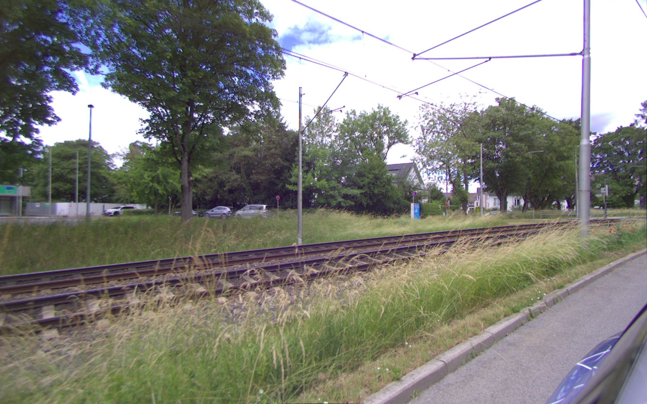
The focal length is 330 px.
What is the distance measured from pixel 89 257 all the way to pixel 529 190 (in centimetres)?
4796

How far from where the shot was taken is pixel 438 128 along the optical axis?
31627 millimetres

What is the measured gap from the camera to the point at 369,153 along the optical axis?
46.8m

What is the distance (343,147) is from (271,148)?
8974 millimetres

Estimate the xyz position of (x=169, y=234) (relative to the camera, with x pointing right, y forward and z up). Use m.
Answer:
(-7.07, 15.79, -1.67)

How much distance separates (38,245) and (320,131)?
134 feet

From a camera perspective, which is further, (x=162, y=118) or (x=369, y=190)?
(x=369, y=190)

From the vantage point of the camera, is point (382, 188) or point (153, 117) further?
point (382, 188)

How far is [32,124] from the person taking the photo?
49.6ft

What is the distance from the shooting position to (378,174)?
4209 centimetres

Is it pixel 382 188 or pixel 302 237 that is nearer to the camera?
pixel 302 237

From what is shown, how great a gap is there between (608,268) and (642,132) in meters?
68.5

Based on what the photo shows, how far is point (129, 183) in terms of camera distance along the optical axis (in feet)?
102

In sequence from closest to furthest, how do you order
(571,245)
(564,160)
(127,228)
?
(571,245)
(127,228)
(564,160)

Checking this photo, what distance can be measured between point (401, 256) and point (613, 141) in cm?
7097

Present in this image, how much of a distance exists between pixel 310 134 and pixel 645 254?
4391 centimetres

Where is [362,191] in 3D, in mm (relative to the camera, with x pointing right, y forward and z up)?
(5133, 40024, 809)

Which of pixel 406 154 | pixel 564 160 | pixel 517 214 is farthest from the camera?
pixel 564 160

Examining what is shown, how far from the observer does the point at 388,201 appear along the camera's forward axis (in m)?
42.9

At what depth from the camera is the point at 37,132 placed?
43.8 feet

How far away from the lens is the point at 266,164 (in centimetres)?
4101

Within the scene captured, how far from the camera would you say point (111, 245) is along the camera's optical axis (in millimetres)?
13773

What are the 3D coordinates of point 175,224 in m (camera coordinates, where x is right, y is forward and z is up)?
(-7.02, 16.36, -1.25)
